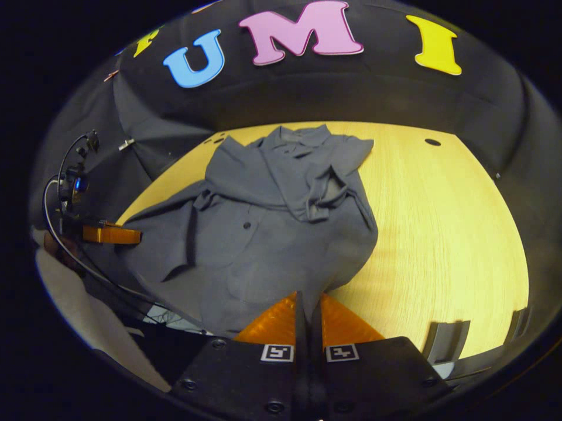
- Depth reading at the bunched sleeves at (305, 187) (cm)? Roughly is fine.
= 32
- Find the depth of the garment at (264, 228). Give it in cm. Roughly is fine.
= 30
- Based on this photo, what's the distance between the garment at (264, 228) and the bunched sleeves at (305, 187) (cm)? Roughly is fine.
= 10
